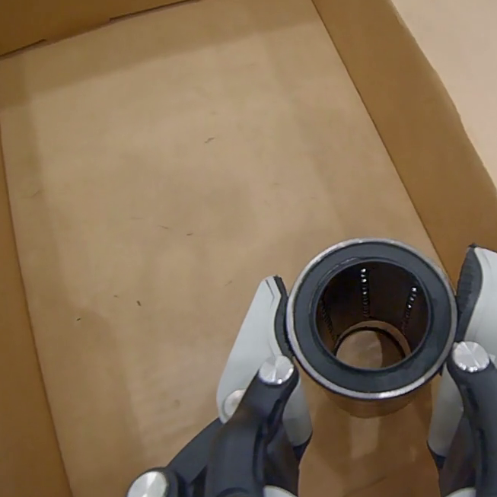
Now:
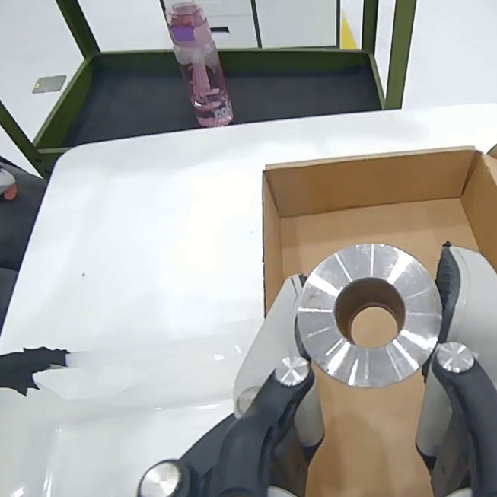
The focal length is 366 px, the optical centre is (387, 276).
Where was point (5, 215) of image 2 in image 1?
out of view
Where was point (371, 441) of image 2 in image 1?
[194, 391]
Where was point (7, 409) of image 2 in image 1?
out of view
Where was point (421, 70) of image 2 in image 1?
out of view
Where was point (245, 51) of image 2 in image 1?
out of view
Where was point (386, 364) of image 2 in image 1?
moved
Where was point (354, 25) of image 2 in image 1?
out of view
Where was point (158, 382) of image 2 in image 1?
out of view
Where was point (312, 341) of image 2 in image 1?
moved
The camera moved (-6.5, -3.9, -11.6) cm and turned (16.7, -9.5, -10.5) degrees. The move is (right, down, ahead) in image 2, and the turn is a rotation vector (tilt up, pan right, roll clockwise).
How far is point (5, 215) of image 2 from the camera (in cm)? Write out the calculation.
Match in image 1: out of view, so can't triangulate
Estimated depth ≈ 47.8 cm
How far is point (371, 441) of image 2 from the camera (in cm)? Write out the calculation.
Match in image 1: (194, 391)
Lens distortion: small
Without the rotation = (194, 391) rotated by (-16.7, 9.5, 10.5) degrees = (219, 472)
Shift in x = 219 - 371 = -152 px
Pixels from centre = 219 - 387 = -168 px
Depth = (focal length × move right - pixels from centre × move ahead) / shift = (366 × (-6.5) - (-168) × (-11.6)) / (-152) = (-2379 - 1948.8) / (-152) = -4327.8 / (-152) = 28.5 cm
